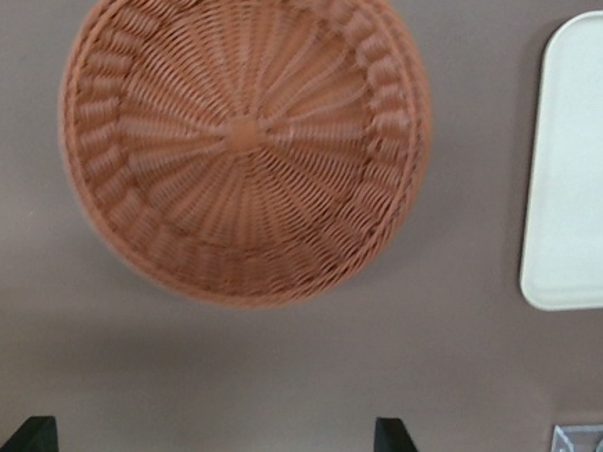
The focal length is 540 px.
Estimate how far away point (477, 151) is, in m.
0.475
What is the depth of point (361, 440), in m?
0.595
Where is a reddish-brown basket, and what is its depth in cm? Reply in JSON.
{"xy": [246, 118], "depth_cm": 46.1}
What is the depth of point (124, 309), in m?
0.544
